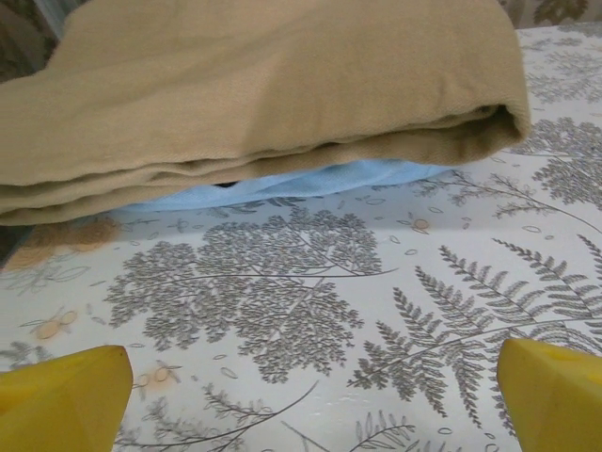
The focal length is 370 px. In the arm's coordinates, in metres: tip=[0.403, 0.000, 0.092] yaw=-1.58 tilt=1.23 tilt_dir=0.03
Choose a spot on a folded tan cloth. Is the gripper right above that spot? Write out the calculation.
Folded tan cloth: at (264, 85)
Going straight down, the gripper lands at: (333, 439)
Offset right in the image ≈ -0.019 m
Offset up in the image ≈ 0.140 m
Image right, in the arm's axes = (cos(yaw), sin(yaw)) = (cos(-1.58), sin(-1.58)) = (-0.009, -1.000)
Image up, in the arm's axes = (-sin(yaw), cos(yaw)) = (1.000, -0.009)
Move = offset right × image right + offset up × image up = -0.019 × (-0.009, -1.000) + 0.140 × (1.000, -0.009) = (0.140, 0.018) m
New position = tip + move = (0.403, 0.000) + (0.140, 0.018) = (0.543, 0.018) m
Distance to move = √(0.140² + 0.018²) = 0.141 m
Lined up (within 0.02 m)? 0.141 ≥ 0.02, so no
